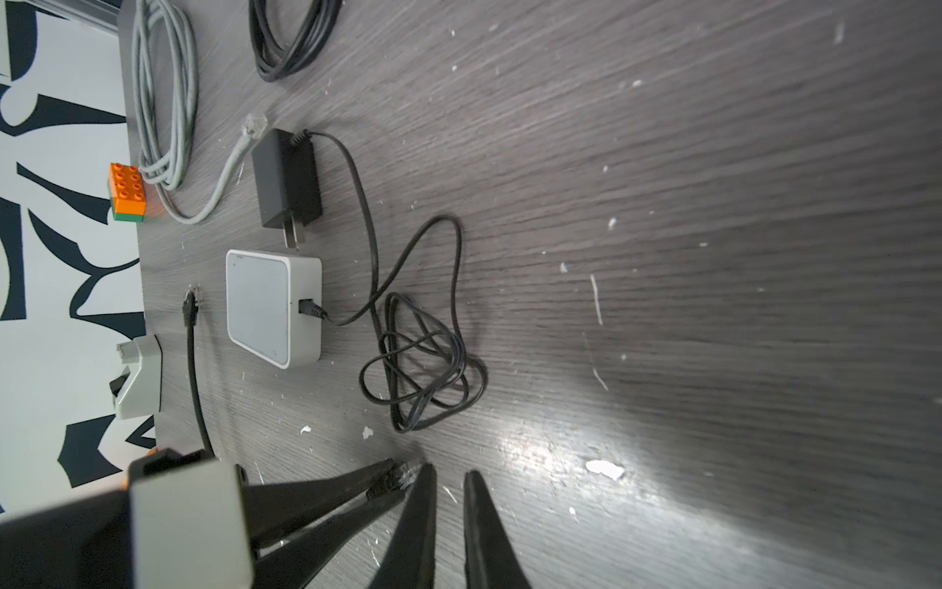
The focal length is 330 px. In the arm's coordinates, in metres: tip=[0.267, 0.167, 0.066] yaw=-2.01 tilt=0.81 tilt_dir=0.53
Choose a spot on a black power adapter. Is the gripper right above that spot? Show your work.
Black power adapter: pixel (285, 178)
Where the gripper would land: (532, 424)
Gap right in the picture ~ -0.149 m
Gap up in the picture ~ 0.115 m
Picture right, in the arm's axes = (cos(yaw), sin(yaw)) = (cos(-2.01), sin(-2.01)) = (-0.425, -0.905)
Picture up, in the arm's axes = (-sin(yaw), cos(yaw)) = (0.905, -0.425)
Move = gap right * picture right + gap up * picture up = -0.149 * (-0.425, -0.905) + 0.115 * (0.905, -0.425) = (0.167, 0.086) m
New position = tip + move = (0.267, 0.167) + (0.167, 0.086) = (0.434, 0.253) m
Distance to move = sqrt(0.167**2 + 0.086**2) = 0.188 m
Lined up (within 0.02 m)? 0.188 >= 0.02, so no
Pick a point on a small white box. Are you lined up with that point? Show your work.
Small white box: pixel (275, 306)
Where the gripper would land: (532, 424)
Gap right in the picture ~ -0.169 m
Gap up in the picture ~ 0.041 m
Picture right, in the arm's axes = (cos(yaw), sin(yaw)) = (cos(-2.01), sin(-2.01)) = (-0.425, -0.905)
Picture up, in the arm's axes = (-sin(yaw), cos(yaw)) = (0.905, -0.425)
Move = gap right * picture right + gap up * picture up = -0.169 * (-0.425, -0.905) + 0.041 * (0.905, -0.425) = (0.109, 0.136) m
New position = tip + move = (0.267, 0.167) + (0.109, 0.136) = (0.376, 0.303) m
Distance to move = sqrt(0.109**2 + 0.136**2) = 0.174 m
Lined up (within 0.02 m)? 0.174 >= 0.02, so no
